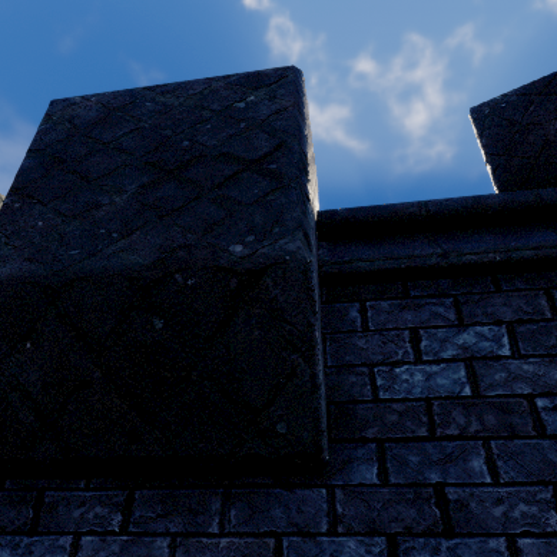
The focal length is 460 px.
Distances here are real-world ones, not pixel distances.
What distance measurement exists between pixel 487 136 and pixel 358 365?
5.96 feet

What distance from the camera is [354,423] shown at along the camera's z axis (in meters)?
1.75

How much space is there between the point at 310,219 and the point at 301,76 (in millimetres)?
910

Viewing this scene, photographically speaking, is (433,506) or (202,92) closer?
(433,506)

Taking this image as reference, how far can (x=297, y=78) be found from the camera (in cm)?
219

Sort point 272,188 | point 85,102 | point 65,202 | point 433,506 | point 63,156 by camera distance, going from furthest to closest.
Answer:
point 85,102 → point 63,156 → point 65,202 → point 272,188 → point 433,506

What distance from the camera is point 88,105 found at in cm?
231

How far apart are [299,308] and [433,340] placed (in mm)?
660

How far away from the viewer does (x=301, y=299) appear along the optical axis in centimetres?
157

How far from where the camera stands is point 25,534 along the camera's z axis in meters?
1.70

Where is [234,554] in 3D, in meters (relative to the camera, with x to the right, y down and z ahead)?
(-0.15, 0.94, 1.57)

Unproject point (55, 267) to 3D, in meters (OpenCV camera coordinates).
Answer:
(-0.86, -0.05, 1.73)

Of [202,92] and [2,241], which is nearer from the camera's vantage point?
[2,241]

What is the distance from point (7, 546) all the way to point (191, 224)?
4.52 ft

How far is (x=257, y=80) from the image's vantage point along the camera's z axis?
2203mm

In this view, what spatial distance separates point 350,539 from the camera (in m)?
1.55

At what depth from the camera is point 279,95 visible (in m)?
2.11

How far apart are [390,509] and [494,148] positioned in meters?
2.15

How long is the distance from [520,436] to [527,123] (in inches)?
71.4

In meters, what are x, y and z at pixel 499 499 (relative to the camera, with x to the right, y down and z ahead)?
(0.73, 0.73, 1.55)

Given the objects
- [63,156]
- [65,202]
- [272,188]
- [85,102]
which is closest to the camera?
[272,188]

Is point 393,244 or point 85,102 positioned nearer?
point 393,244

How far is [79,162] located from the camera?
2.06 metres
